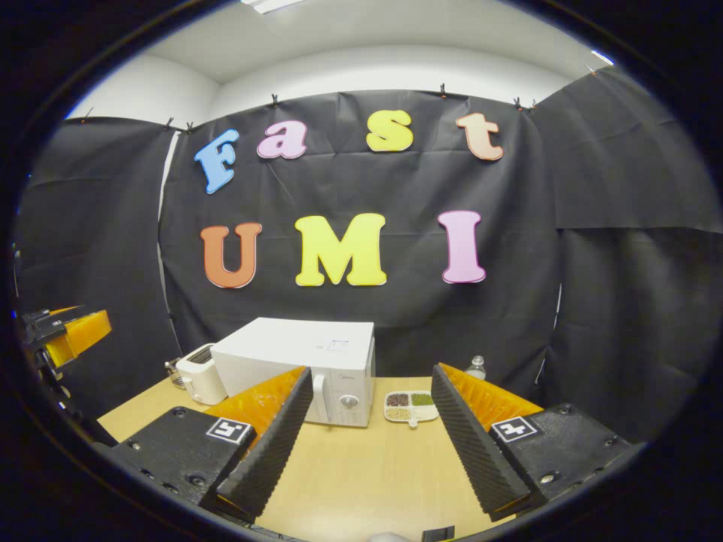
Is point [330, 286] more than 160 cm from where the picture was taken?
no
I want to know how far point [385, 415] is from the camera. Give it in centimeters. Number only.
56.3
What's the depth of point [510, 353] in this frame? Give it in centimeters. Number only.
83.3
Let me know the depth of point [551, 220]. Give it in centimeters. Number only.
75.5
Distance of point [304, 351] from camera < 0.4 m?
no
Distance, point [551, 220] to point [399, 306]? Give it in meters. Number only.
0.776
